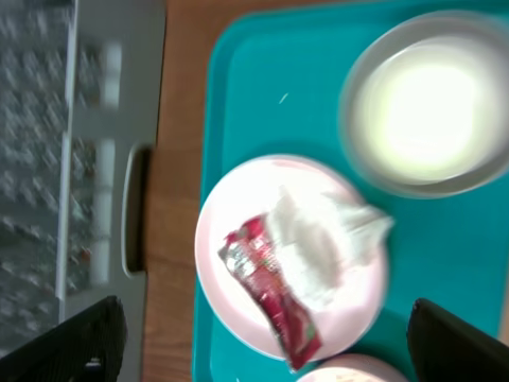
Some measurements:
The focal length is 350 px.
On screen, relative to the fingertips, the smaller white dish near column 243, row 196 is higher.
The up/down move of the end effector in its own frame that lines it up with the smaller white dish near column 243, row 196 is 7.2 centimetres down.
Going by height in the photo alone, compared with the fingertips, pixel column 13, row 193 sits higher.
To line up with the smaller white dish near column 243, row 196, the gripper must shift left.
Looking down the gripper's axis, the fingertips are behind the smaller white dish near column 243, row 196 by 22.5 centimetres.
